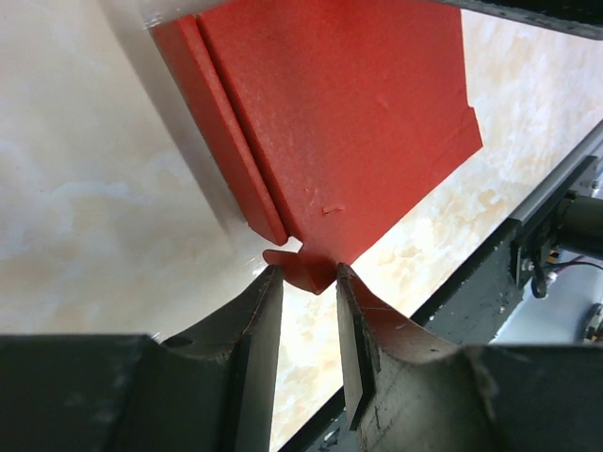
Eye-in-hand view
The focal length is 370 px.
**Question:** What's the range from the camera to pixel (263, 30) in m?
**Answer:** 0.108 m

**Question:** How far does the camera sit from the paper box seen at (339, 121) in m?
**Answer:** 0.135 m

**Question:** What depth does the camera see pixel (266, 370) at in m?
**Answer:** 0.095 m

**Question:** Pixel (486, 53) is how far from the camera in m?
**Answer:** 0.238 m

